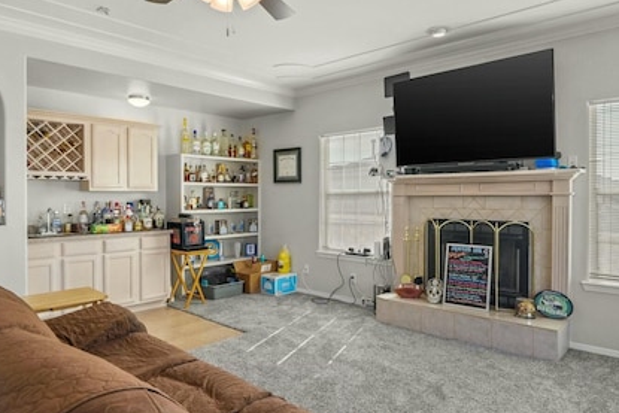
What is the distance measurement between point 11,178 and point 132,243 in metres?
1.58

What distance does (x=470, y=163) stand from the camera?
3847 millimetres

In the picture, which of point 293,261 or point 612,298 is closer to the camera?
point 612,298

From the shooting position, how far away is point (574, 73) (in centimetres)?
351

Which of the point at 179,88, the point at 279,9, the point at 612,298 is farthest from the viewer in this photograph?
the point at 179,88

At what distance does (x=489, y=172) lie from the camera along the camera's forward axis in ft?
12.4

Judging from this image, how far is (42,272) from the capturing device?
4411 millimetres

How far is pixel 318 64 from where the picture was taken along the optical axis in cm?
472

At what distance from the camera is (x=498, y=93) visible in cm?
358

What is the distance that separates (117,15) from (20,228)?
1.89 m

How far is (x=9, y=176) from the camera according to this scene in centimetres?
364

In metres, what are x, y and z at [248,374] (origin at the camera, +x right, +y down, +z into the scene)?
(-0.44, 1.23, 3.21)

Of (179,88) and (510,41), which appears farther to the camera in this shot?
(179,88)

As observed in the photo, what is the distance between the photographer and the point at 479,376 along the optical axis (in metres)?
3.05

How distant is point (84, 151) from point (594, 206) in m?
4.96

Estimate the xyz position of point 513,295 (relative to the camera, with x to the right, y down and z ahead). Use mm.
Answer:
(1850, 805, 3784)

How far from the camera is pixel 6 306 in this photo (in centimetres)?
136

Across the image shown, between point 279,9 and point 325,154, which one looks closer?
point 279,9

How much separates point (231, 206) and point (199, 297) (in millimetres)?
1360

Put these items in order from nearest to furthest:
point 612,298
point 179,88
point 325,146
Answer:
point 612,298 < point 179,88 < point 325,146

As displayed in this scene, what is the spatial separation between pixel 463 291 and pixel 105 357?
2991 mm

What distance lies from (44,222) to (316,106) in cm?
336

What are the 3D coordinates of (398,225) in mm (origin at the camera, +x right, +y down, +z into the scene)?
(956, 202, 4512)
